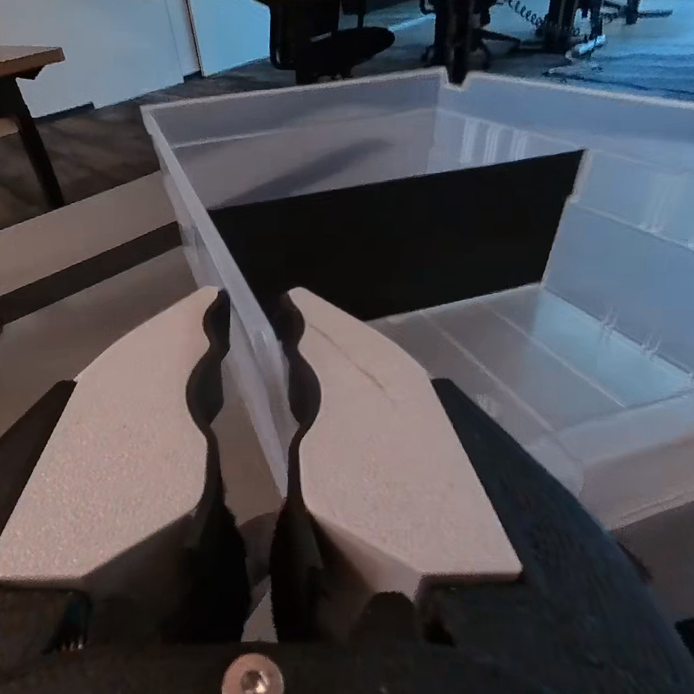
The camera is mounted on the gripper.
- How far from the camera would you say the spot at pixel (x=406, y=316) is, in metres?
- 0.282 metres.
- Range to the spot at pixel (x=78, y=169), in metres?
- 2.816 metres.
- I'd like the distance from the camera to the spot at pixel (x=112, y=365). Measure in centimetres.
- 9.2 centimetres.
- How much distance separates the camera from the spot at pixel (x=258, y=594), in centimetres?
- 17.9 centimetres.
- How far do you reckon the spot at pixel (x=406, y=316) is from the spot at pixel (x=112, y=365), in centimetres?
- 20.5 centimetres.
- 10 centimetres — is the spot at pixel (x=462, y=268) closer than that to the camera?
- No.
